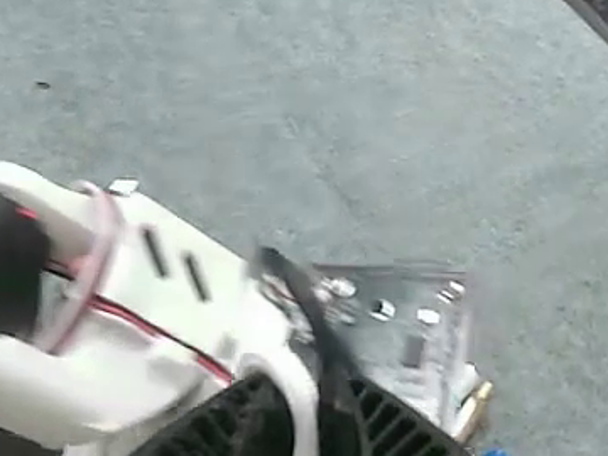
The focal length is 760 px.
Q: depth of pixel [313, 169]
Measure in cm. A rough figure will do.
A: ~53 centimeters
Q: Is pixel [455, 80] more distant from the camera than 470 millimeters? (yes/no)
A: yes
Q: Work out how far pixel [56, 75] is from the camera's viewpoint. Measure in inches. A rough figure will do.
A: ~22 inches
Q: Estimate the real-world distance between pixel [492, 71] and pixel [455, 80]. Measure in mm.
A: ~35 millimeters
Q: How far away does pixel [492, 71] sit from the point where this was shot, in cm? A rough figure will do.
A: ~61 centimeters
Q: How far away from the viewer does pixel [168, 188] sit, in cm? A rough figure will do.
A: ~50 centimeters
